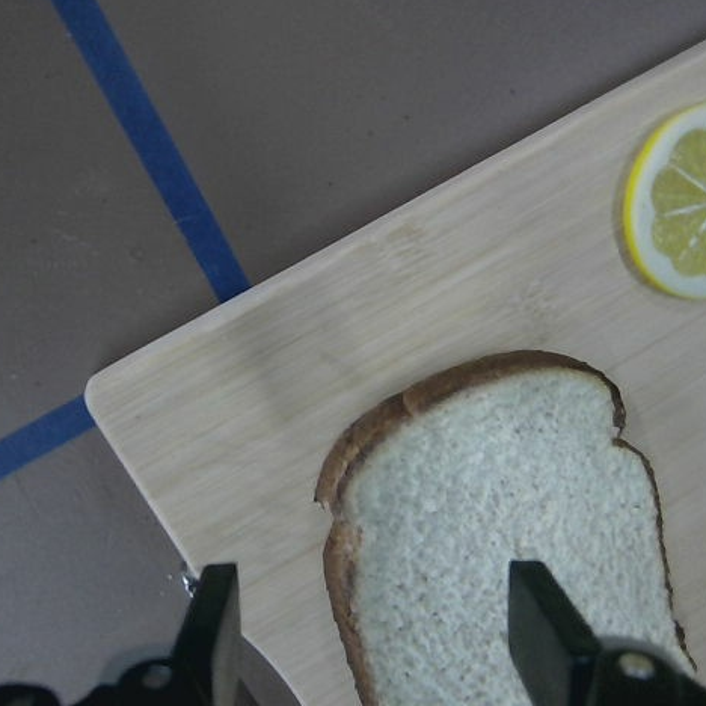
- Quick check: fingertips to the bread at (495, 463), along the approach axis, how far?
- Moving straight along its axis, the tool tip reaches the level of the bread at (495, 463) after 43 mm.
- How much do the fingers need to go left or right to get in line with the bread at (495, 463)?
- Measured left/right from the fingertips, the bread at (495, 463) sits 38 mm to the right.
